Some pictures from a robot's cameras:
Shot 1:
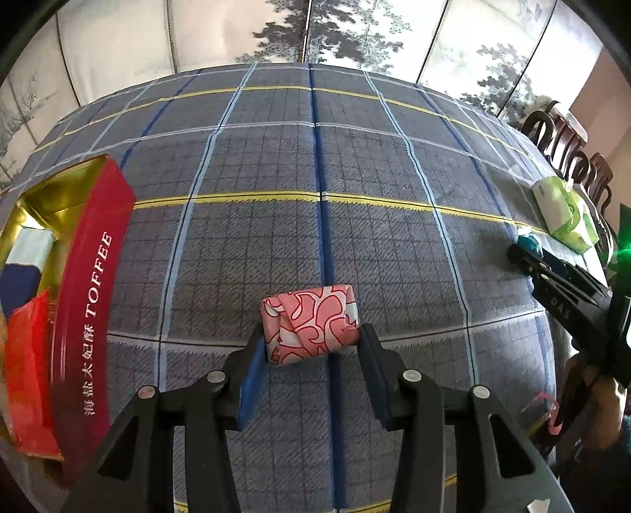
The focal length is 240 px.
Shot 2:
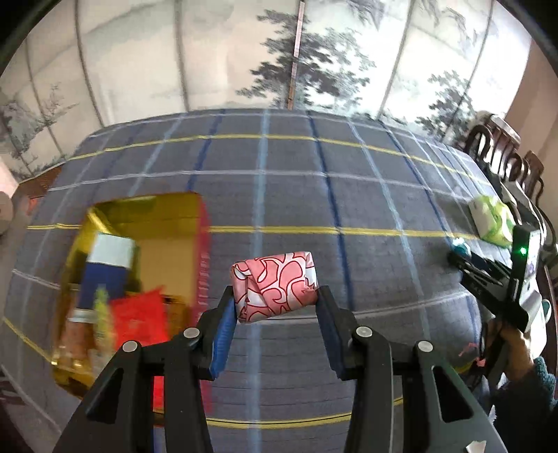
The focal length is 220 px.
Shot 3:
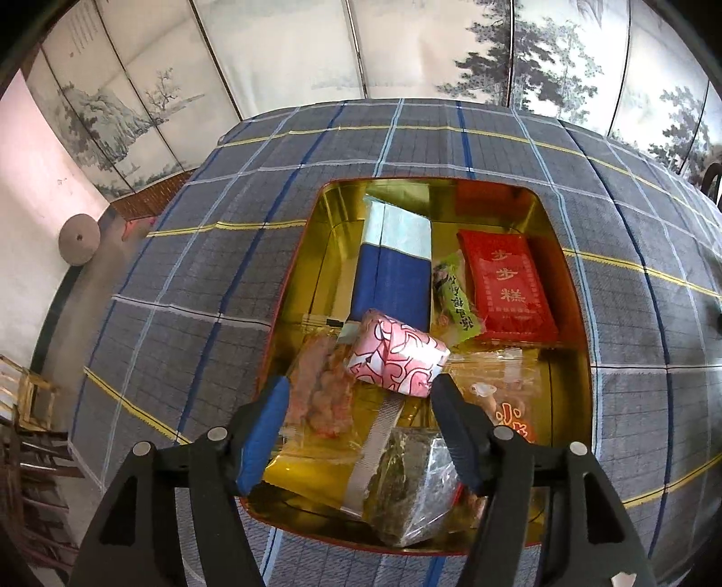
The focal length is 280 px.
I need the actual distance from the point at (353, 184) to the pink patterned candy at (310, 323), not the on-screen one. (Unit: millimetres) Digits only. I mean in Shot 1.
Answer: 131
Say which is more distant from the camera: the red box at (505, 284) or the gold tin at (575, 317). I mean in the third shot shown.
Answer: red box
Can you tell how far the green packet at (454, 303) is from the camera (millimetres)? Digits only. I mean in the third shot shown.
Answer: 167
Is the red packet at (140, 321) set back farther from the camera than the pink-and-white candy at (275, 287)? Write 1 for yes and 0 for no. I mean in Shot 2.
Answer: 1
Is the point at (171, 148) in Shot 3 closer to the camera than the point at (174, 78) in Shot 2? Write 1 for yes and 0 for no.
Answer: 0
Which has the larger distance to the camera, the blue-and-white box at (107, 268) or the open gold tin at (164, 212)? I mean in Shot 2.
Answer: open gold tin
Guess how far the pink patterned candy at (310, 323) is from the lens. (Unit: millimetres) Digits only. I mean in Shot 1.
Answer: 107
